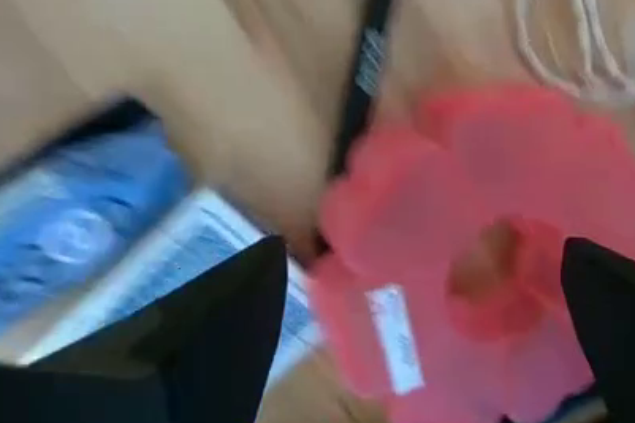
1. In this image, how far are the gripper's fingertips from the blue packet in inches? Just the number.
4.9
